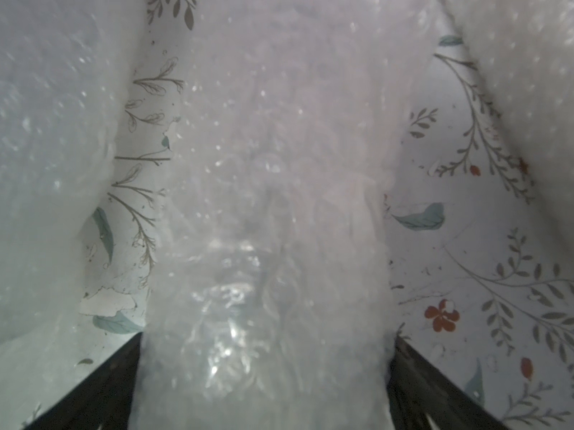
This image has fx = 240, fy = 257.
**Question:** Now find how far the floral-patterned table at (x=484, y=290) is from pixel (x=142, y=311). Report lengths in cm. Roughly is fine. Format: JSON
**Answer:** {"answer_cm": 19}

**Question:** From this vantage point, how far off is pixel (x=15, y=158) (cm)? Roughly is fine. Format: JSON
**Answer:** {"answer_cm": 7}

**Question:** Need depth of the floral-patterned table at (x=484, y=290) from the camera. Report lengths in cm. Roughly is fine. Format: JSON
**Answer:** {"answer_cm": 14}

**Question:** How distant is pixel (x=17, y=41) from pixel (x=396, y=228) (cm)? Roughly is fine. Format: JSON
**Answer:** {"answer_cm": 17}

